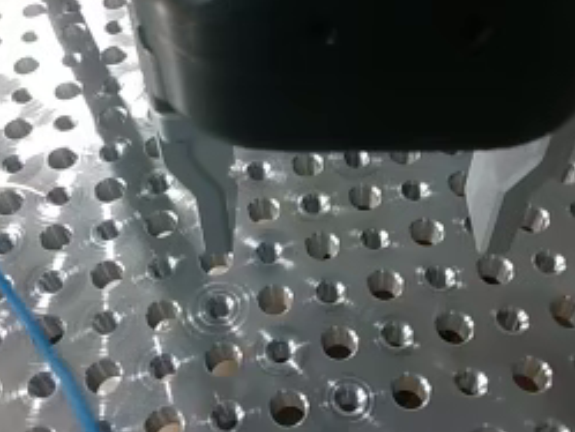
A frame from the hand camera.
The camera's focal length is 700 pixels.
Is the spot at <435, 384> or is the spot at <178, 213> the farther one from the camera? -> The spot at <178, 213>
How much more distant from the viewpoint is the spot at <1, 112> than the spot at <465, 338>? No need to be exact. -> 52 mm
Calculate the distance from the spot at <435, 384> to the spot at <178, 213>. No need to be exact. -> 82 mm
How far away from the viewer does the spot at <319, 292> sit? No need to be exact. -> 179 mm
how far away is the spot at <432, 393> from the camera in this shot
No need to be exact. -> 161 mm
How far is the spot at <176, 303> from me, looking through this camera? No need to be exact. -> 179 mm
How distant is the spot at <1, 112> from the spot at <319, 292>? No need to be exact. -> 119 mm
